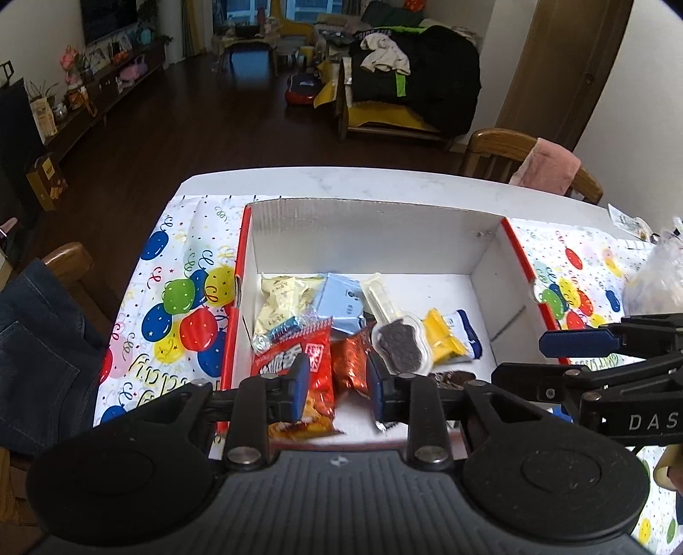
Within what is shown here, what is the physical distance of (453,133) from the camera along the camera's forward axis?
1829 mm

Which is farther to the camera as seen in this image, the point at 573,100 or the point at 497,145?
the point at 573,100

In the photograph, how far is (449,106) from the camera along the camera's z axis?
5.374ft

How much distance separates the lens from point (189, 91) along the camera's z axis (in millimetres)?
2431

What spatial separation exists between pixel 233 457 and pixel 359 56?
6.400 ft

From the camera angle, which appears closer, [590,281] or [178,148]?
[590,281]

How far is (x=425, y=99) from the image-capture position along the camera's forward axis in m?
1.609

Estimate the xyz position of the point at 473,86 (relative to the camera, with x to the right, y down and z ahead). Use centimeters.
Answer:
(82.8, -121.6, 155.3)

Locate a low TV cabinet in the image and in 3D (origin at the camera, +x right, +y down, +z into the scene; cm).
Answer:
(106,86), at (-210.1, -179.6, 188.6)

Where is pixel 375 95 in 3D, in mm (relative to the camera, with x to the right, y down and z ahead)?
(213, -1084, 1596)

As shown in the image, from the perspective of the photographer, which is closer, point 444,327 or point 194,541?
point 194,541

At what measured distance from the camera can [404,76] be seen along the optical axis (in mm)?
1483

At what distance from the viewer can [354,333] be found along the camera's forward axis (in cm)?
28.6

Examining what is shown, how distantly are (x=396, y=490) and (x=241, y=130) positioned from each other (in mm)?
2301

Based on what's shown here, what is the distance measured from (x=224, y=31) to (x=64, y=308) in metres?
3.444

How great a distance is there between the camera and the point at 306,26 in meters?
3.198

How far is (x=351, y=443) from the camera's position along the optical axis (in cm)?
26.9

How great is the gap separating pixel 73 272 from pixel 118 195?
151.9 centimetres

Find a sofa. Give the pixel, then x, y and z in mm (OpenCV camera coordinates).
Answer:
(418,86), at (461, -1139, 1543)
